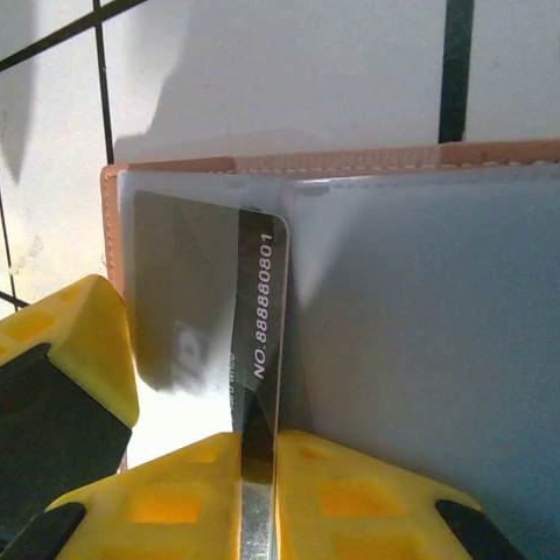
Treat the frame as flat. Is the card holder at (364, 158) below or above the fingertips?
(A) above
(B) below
(A) above
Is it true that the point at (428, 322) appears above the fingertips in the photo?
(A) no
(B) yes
(B) yes
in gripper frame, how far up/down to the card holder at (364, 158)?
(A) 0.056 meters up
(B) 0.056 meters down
(A) 0.056 meters up
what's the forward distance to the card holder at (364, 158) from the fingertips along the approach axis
0.013 meters.
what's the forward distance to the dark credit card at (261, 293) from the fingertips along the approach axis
0.013 meters.
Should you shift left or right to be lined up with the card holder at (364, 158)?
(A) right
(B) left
(A) right
